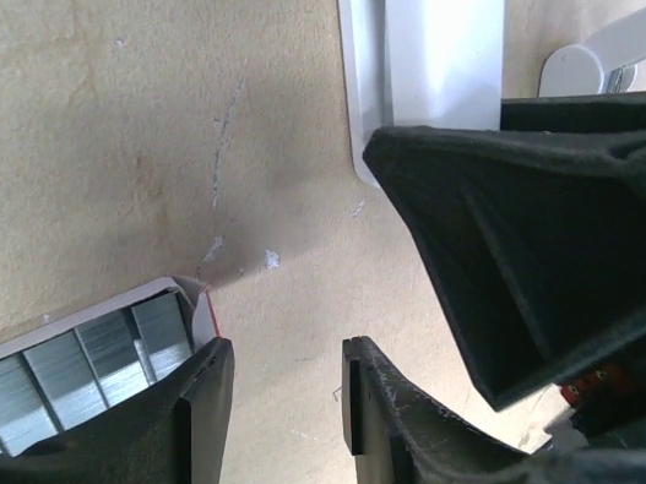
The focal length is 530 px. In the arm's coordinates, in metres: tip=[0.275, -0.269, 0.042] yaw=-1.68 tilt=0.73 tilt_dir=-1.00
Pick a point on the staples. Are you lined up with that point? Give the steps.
Staples: pixel (52, 371)
Spot straight below the gripper: (241, 304)
Offset right in the image: about -0.057 m
Offset up in the image: about 0.001 m
Image right, in the arm's axes = (cos(yaw), sin(yaw)) = (cos(-1.68), sin(-1.68)) = (-0.109, -0.994)
Image up, in the arm's axes = (-sin(yaw), cos(yaw)) = (0.994, -0.109)
Move = offset right * image right + offset up * image up = -0.057 * (-0.109, -0.994) + 0.001 * (0.994, -0.109) = (0.007, 0.057) m
Target = tip + move = (0.275, -0.269) + (0.007, 0.057) = (0.282, -0.212) m
Length of the move = sqrt(0.007^2 + 0.057^2) = 0.057 m
Lined up (within 0.02 m)? 0.057 >= 0.02, so no
